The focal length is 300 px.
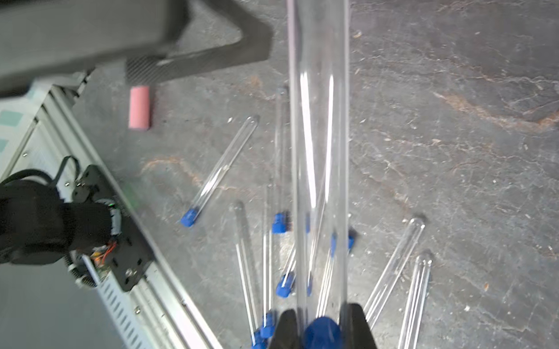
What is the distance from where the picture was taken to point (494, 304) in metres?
0.242

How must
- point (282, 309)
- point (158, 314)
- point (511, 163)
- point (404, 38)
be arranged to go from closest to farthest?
1. point (511, 163)
2. point (404, 38)
3. point (282, 309)
4. point (158, 314)

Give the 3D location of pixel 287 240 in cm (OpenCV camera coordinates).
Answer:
(1.1, 7.0, 35.0)

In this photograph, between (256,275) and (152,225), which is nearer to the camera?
(256,275)

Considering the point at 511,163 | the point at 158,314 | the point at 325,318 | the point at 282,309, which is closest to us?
the point at 325,318

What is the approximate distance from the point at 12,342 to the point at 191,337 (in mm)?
422

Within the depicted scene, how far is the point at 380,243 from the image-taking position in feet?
0.971

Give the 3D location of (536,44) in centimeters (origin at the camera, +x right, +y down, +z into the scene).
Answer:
(23.3, -11.0, 23.8)

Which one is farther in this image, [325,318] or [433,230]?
[433,230]

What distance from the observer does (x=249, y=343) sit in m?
0.365

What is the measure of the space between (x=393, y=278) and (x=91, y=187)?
479 mm

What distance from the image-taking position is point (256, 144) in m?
0.382

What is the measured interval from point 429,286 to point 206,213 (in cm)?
28.1

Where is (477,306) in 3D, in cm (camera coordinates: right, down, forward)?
(17.7, 11.0, 24.9)

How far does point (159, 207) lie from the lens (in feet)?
1.511

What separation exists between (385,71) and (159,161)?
0.340m

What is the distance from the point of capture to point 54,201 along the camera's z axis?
402mm

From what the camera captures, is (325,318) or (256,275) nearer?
(325,318)

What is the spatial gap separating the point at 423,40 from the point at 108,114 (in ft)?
1.648

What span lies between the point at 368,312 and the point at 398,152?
15.5 centimetres

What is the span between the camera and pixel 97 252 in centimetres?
48.8

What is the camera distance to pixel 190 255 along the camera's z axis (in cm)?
42.2

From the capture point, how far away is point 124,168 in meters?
0.507
